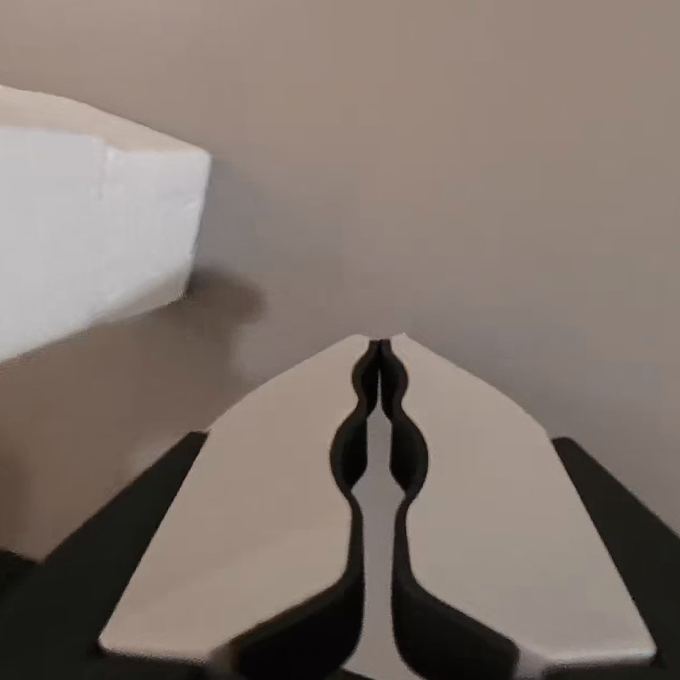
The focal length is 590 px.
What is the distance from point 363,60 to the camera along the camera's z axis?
6.60 inches

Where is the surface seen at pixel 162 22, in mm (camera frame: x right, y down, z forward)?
(-49, -91, 181)

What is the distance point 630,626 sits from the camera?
2.51 inches

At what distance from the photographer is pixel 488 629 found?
0.209 feet

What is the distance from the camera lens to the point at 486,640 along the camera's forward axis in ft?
0.208

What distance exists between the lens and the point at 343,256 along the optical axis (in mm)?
185

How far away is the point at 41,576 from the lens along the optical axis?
0.241 feet

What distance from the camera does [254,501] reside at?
0.274 feet

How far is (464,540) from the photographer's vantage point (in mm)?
76

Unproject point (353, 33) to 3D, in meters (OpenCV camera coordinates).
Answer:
(0.005, -0.083, 0.167)

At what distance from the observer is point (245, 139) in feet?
0.601
